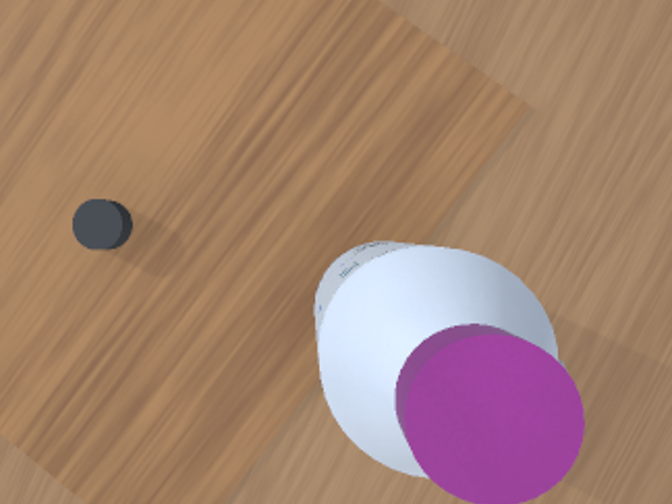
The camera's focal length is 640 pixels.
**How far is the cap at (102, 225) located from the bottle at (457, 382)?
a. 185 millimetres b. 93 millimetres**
a

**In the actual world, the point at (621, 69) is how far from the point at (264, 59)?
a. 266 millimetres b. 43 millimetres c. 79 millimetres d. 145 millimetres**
d

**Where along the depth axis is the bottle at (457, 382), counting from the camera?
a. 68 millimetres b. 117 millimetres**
b

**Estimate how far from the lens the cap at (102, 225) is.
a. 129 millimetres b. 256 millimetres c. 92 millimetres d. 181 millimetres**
b

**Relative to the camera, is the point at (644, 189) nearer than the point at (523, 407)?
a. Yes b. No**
b

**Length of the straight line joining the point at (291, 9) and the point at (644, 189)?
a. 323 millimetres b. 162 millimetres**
b

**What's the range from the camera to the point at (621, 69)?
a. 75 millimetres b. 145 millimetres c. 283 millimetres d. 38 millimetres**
c

